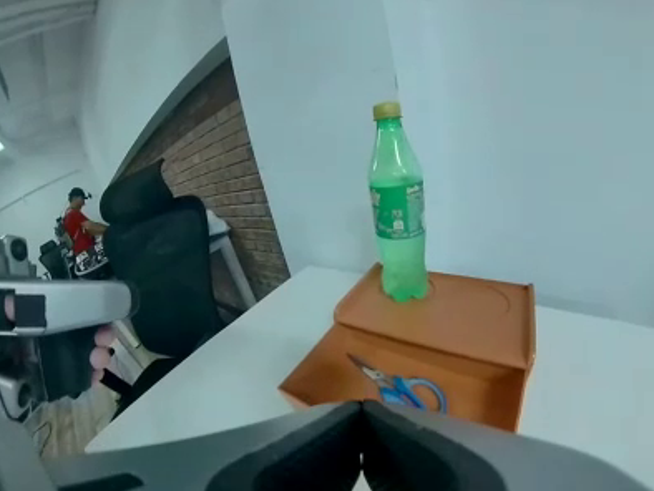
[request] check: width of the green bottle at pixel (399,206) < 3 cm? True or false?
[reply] False.
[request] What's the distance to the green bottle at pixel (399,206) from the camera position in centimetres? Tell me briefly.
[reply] About 25.6 cm from the camera.
